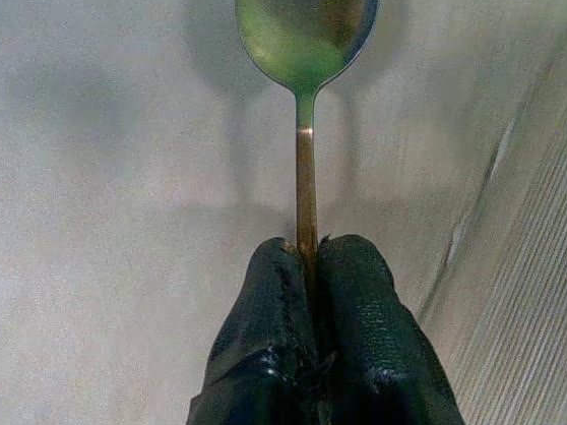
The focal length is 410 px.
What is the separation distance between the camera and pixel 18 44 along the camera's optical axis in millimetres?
171

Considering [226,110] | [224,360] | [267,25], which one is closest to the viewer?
[224,360]

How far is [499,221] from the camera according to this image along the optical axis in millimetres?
128

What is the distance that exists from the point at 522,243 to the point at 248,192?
0.09 meters

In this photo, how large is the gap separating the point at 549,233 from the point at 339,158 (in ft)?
0.22

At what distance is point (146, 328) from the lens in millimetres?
130

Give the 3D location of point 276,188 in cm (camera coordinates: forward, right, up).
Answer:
(13.7, -0.2, 0.8)

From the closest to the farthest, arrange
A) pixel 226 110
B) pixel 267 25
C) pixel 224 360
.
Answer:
pixel 224 360
pixel 267 25
pixel 226 110

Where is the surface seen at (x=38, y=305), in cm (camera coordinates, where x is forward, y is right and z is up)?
(13.7, -8.3, -3.1)

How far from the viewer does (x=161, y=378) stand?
12.5 centimetres

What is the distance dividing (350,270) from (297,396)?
2.5 cm

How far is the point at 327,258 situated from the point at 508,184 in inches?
3.11

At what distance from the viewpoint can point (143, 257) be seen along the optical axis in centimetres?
13.7

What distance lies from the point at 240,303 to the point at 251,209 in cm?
6.6

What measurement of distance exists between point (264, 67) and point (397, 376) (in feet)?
0.30

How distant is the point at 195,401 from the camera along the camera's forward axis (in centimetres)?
6.3

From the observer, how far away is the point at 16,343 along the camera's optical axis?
13.4 centimetres

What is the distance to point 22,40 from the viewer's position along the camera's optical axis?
0.17m

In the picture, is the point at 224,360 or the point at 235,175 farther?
the point at 235,175

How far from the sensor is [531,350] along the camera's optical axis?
0.388 feet

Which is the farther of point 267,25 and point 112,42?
point 112,42

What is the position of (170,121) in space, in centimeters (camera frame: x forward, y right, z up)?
(15.1, -4.2, 3.4)

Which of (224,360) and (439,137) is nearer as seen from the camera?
(224,360)
